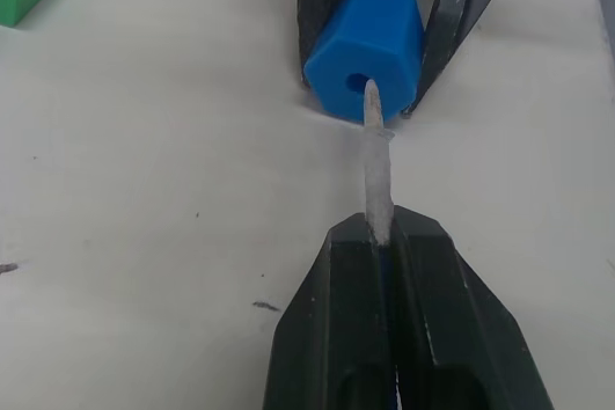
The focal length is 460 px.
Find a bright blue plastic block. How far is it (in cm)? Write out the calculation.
Position in the image: (373, 36)
Opposite edges: (318, 40), (419, 65)
Span in the image = √((419 - 318)² + (65 - 40)²) = 104 px
Actual span ≈ 2.9 cm
Depth = focal length · actual span / span in the image = 460 · 2.9 / 104 = 12.8 cm
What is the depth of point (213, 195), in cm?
12.0
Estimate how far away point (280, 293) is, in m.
0.107
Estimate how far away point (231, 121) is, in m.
0.134
